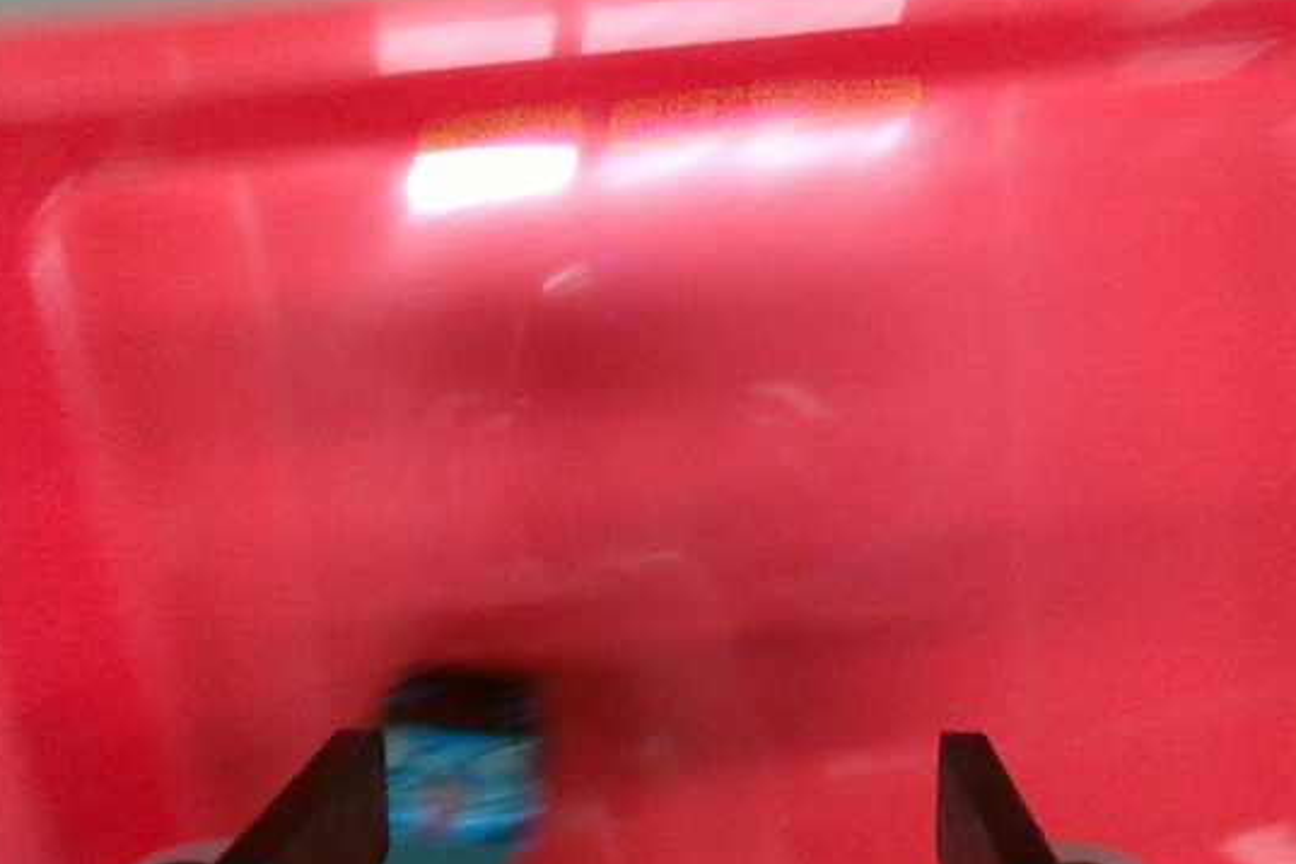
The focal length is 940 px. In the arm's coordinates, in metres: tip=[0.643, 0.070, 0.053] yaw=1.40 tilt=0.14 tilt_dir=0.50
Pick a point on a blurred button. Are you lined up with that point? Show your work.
Blurred button: pixel (457, 800)
Going straight down, the gripper lands at: (658, 611)
Offset right in the picture ≈ -0.043 m
Offset up in the picture ≈ -0.026 m
Picture right, in the arm's axes = (cos(yaw), sin(yaw)) = (cos(1.40), sin(1.40)) = (0.170, 0.985)
Picture up, in the arm's axes = (-sin(yaw), cos(yaw)) = (-0.985, 0.170)
Move = offset right · picture right + offset up · picture up = -0.043 · (0.170, 0.985) + (-0.026) · (-0.985, 0.170) = (0.018, -0.047) m
New position = tip + move = (0.643, 0.070) + (0.018, -0.047) = (0.661, 0.023) m
Distance to move = √(0.018² + (-0.047)²) = 0.050 m
Lined up (within 0.02 m)? 0.050 ≥ 0.02, so no
